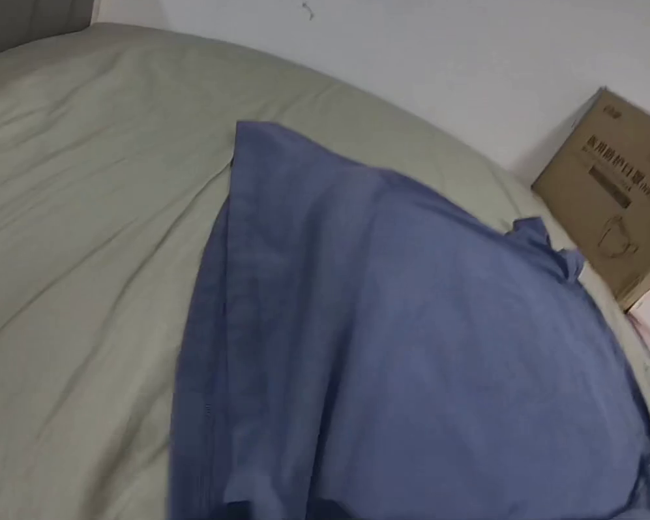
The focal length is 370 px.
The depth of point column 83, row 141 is 28.4 centimetres.
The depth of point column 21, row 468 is 9.5 centimetres.
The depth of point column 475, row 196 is 64.6 centimetres.
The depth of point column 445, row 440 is 19.7 centimetres.
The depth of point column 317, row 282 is 25.4 centimetres.
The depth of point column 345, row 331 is 22.9 centimetres.
